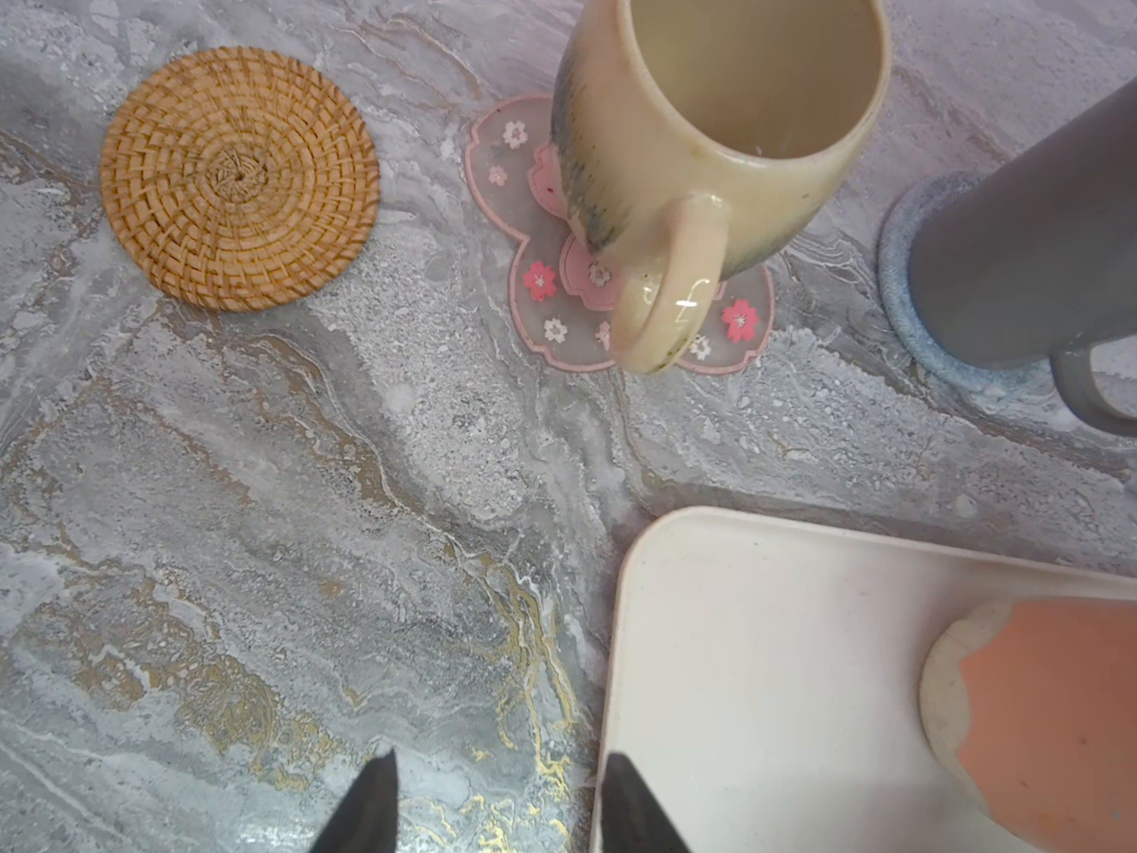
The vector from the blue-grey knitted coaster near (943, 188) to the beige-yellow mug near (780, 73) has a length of 131 millimetres.
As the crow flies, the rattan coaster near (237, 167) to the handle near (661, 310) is 181 millimetres.
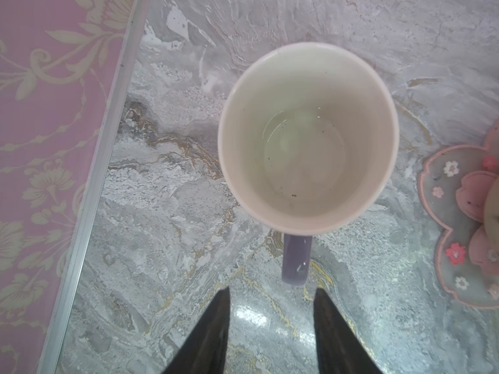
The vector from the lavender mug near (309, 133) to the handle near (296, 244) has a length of 108 millimetres.
